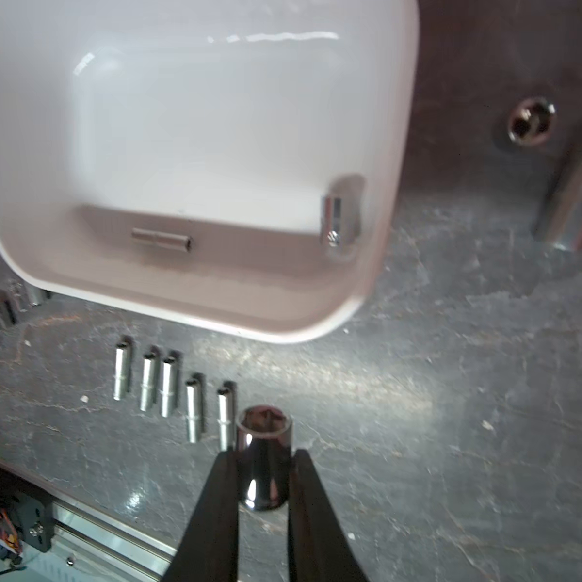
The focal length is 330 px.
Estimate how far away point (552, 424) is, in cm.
18.4
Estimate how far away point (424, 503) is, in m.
0.219
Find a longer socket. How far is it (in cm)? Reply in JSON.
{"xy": [171, 364], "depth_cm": 25.7}
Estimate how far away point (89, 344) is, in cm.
29.5
